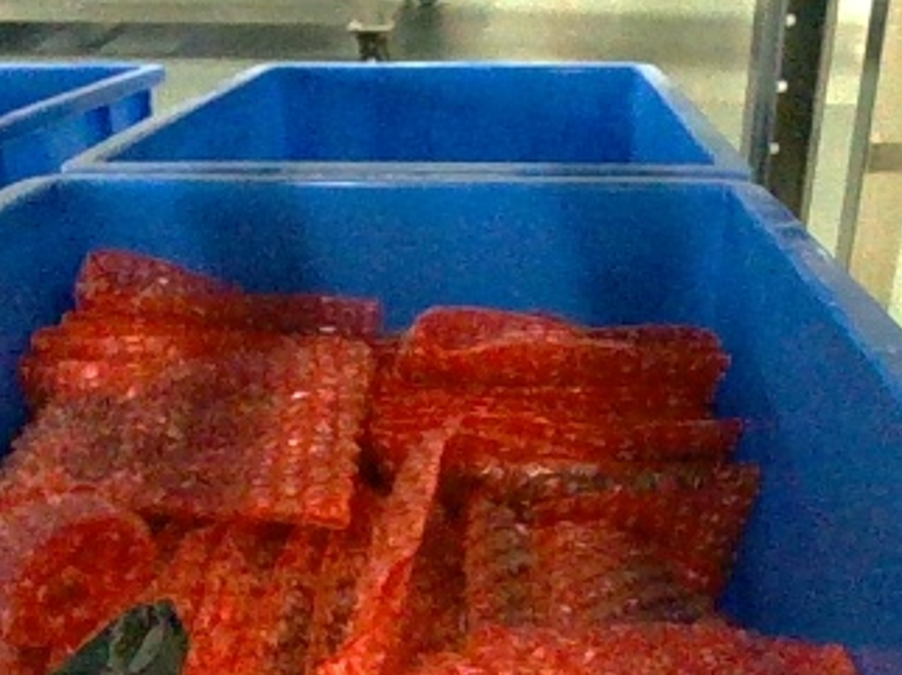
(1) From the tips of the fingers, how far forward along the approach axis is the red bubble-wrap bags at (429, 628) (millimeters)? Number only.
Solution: 182
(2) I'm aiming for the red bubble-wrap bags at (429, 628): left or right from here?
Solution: left
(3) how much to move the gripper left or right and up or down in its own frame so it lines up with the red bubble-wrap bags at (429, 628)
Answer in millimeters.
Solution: left 41 / down 161
